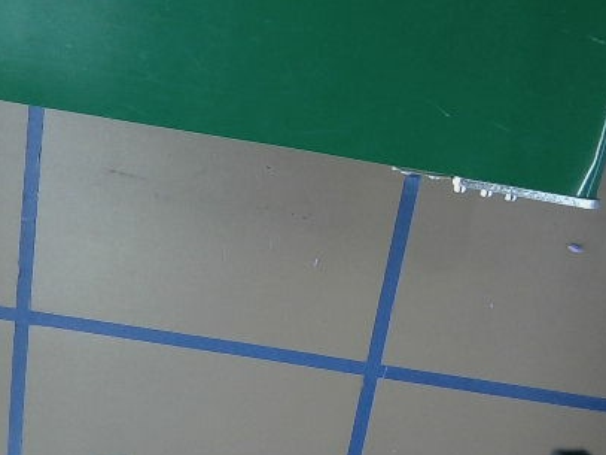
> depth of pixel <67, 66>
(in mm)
~351 millimeters.
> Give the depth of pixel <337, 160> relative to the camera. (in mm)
~431 millimeters.
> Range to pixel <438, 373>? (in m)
~0.470 meters.
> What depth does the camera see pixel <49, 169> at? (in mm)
~437 millimeters.
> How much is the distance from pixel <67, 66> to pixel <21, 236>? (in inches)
~5.8 inches.
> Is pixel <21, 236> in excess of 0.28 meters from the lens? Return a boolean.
True
